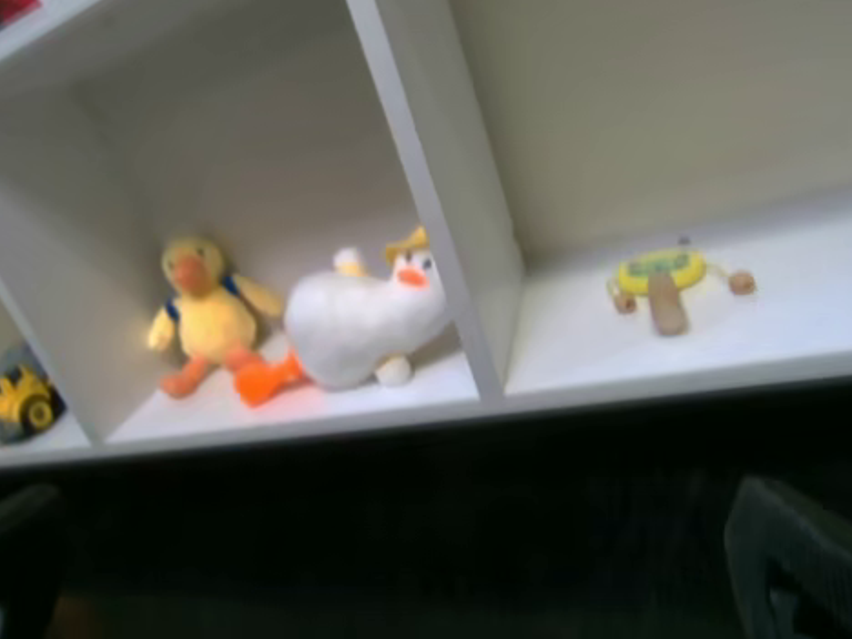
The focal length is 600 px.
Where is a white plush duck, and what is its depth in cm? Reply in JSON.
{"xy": [357, 323], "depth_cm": 36.0}
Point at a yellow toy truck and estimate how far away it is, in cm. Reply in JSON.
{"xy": [17, 405], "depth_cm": 51.0}
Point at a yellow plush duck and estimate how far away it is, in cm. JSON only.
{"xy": [202, 314], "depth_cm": 48.6}
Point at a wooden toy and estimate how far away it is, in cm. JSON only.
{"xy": [670, 281], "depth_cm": 34.7}
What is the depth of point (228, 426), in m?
0.41
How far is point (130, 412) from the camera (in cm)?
48.3
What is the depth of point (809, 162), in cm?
39.5
